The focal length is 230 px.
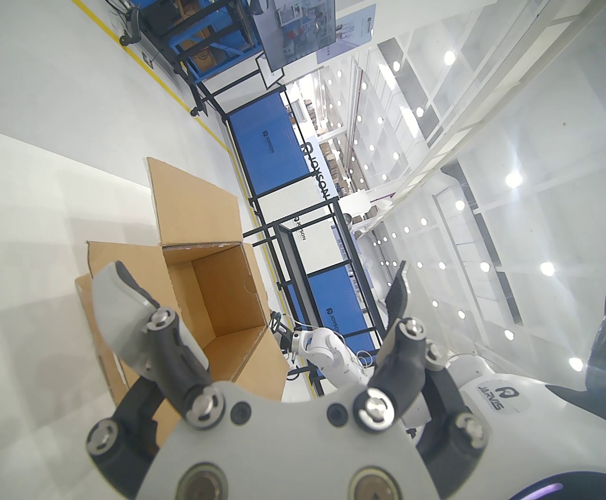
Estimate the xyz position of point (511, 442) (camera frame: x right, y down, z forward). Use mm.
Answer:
(306, 259, 273)

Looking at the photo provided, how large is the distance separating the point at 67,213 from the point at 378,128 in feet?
20.007

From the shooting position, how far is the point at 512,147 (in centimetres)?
349.4

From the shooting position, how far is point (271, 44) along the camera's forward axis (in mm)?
2197

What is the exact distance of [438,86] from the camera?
384.8 cm

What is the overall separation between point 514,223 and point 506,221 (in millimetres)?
152

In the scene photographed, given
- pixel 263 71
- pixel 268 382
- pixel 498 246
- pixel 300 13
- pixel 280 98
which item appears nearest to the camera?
pixel 268 382

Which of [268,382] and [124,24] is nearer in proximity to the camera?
[268,382]

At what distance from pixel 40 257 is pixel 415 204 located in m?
6.579

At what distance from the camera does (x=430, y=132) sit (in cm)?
434.6

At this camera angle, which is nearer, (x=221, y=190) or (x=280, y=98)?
(x=221, y=190)

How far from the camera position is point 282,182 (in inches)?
131.73

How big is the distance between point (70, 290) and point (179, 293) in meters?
0.228

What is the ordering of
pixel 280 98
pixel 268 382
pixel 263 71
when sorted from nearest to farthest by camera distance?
pixel 268 382, pixel 263 71, pixel 280 98

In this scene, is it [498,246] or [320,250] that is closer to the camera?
[320,250]

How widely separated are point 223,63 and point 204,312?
3187 mm

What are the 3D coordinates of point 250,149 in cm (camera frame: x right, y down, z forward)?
(-59.9, -157.9, 340.9)

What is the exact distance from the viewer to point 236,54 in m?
2.612

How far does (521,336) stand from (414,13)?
5750mm

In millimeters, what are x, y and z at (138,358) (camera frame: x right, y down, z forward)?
(-53, 37, 77)

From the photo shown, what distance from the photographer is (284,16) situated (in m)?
1.973

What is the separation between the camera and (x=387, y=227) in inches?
241.90

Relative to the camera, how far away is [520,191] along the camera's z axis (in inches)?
140.14
